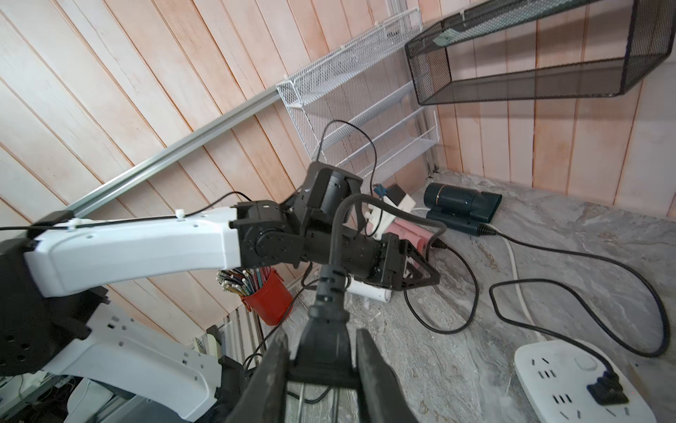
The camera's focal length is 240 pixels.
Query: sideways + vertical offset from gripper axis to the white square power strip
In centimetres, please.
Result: Right: 29.1 cm; down: 21.4 cm.
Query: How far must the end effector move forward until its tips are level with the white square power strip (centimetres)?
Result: ~12.0 cm.
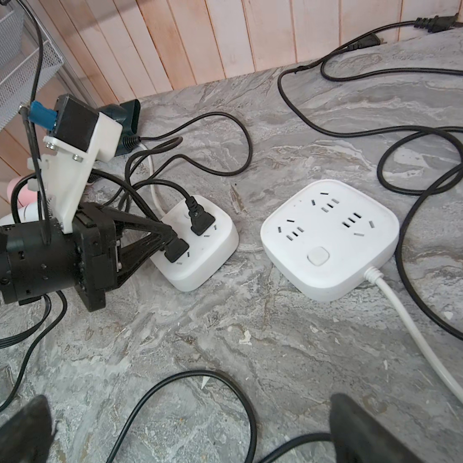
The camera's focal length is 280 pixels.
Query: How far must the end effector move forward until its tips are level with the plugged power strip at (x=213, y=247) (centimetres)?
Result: ~21.6 cm.
